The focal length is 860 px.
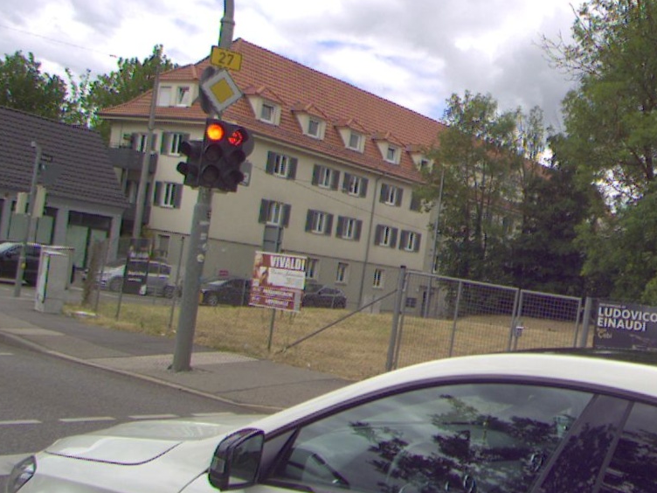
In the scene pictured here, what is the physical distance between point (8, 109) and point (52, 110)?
1028cm

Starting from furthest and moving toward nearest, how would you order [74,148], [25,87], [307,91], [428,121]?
[428,121]
[307,91]
[25,87]
[74,148]

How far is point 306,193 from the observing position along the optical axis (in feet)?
186

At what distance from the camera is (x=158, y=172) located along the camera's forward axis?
2147 inches

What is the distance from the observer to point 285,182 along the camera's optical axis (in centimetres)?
5551

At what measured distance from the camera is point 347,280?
60561 millimetres

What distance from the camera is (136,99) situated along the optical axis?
64.0m

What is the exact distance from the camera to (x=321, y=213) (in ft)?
191

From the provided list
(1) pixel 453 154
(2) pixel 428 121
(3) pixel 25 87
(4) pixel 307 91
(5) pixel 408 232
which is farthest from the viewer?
(2) pixel 428 121

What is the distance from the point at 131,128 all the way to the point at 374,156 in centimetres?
1563

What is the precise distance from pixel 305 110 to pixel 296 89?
143 inches

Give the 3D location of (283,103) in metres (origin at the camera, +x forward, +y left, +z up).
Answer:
(55.37, 2.46, 8.33)

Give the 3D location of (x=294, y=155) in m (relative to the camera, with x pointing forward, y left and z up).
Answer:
(55.79, 1.83, 5.39)

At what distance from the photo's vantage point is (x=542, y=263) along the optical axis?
146ft

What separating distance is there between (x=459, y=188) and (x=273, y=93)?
17669 mm

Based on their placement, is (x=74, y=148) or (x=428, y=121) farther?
(x=428, y=121)

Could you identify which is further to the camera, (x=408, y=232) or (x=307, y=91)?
(x=408, y=232)

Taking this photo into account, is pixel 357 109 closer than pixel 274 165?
No

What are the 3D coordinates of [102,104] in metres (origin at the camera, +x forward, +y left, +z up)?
(65.25, 14.87, 9.22)

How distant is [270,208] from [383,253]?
11.1 m

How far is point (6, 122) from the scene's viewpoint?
46624 millimetres

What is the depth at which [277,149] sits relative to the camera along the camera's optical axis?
54794 millimetres

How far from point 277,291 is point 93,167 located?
36.4m
